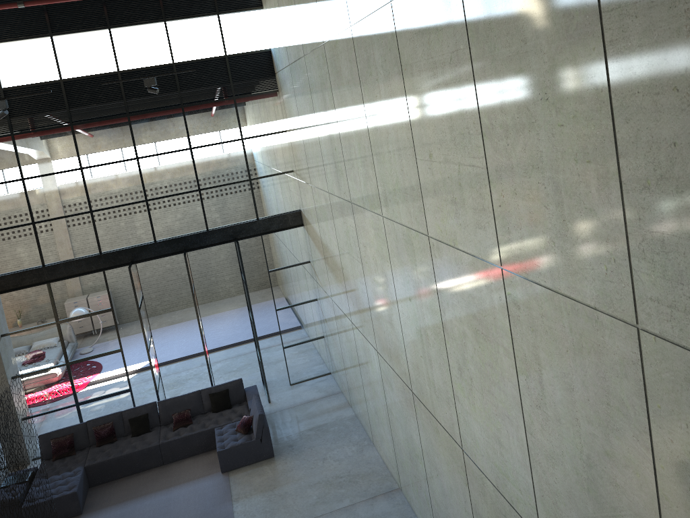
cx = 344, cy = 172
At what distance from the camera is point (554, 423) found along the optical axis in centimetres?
419

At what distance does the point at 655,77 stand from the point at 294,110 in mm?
9017

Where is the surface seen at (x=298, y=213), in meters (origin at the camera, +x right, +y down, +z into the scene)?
(-1.03, 0.90, 13.02)

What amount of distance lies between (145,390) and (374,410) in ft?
23.3

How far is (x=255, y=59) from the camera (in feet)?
41.2

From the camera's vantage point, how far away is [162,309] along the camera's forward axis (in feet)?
66.0

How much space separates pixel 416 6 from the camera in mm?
5036

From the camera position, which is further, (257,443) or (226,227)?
(226,227)

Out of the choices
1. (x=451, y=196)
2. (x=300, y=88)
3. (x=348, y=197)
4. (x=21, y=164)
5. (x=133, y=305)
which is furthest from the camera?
(x=133, y=305)

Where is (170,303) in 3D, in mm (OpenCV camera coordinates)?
(-5938, 4472, 20157)

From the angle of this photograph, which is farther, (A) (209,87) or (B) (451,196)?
(A) (209,87)

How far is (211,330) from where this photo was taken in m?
17.4

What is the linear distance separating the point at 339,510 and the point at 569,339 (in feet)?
21.9

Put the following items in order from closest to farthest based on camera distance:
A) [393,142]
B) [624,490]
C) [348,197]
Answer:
[624,490], [393,142], [348,197]

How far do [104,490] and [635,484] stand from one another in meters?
9.97

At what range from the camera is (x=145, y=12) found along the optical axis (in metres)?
11.9

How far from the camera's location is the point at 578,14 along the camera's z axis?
3.11 m

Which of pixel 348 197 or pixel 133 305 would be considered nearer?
pixel 348 197

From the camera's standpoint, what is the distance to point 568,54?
10.7 feet

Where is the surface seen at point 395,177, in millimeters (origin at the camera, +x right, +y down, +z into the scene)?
(554, 56, 6437)

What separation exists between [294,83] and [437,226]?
6031mm

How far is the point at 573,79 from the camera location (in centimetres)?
325

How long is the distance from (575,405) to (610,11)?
8.30 ft
